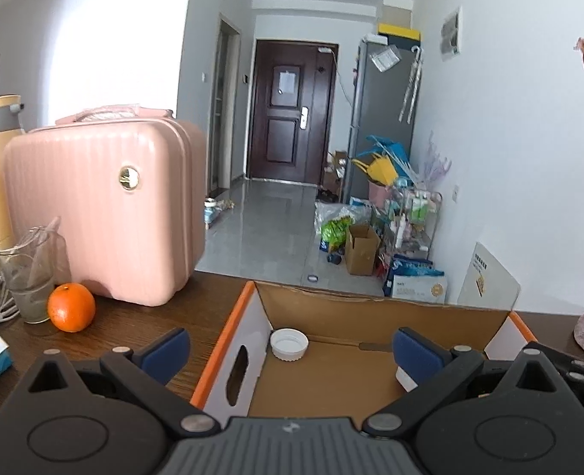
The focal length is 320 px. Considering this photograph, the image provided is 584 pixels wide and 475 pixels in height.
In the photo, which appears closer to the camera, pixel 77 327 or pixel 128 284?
pixel 77 327

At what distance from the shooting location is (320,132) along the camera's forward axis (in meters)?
4.432

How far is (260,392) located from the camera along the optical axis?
0.286 m

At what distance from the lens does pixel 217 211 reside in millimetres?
2999

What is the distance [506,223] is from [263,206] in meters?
2.762

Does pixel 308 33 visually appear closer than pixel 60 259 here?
No

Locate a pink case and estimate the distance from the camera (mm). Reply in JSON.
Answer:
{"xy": [102, 206], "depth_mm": 328}

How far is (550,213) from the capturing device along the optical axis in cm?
78.9

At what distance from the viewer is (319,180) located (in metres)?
4.649

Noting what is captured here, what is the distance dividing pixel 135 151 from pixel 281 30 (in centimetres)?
461.6

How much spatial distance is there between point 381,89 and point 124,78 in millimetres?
2279

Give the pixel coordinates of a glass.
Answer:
(29, 279)

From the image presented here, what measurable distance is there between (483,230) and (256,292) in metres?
1.285

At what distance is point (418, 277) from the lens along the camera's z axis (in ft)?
5.180

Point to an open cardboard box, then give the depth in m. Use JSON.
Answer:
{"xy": [380, 302], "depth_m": 0.343}

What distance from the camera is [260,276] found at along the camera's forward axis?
2.096 metres

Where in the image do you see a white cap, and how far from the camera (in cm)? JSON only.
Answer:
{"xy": [289, 344], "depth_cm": 34.0}

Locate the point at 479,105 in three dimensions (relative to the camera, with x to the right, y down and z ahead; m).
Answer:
(0.963, -0.693, 1.349)

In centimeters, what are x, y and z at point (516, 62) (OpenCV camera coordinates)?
(94.1, -75.3, 94.9)

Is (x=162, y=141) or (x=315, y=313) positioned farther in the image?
(x=315, y=313)

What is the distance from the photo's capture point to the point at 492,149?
1225 millimetres
